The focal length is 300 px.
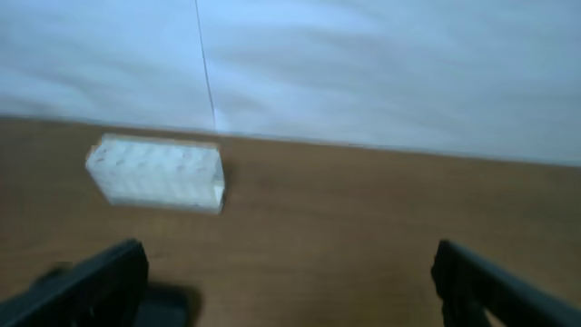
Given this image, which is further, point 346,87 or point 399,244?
point 346,87

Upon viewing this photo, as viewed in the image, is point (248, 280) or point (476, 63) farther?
point (476, 63)

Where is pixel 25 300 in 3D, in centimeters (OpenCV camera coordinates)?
(-5.5, 2.8, 6.1)

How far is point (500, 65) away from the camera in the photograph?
45.6 cm

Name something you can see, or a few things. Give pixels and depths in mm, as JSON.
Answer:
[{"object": "rack", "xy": [156, 173], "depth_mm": 412}]

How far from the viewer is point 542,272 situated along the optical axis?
16.77 inches

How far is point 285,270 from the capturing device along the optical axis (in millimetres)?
409

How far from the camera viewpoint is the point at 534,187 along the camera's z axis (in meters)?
0.542

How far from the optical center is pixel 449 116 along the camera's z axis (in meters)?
0.530

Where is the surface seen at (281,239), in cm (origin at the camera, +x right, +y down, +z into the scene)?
(-1.1, 10.8, 44.3)

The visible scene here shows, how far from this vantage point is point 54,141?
1.852ft

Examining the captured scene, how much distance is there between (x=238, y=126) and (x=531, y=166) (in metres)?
0.583

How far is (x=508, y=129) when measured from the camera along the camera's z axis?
0.538 metres

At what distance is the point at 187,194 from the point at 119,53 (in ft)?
0.894

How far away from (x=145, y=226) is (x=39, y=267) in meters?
0.136

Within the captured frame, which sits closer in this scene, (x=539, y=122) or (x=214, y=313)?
(x=214, y=313)

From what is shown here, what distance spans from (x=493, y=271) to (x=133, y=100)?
2.019ft

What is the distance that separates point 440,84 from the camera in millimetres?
487
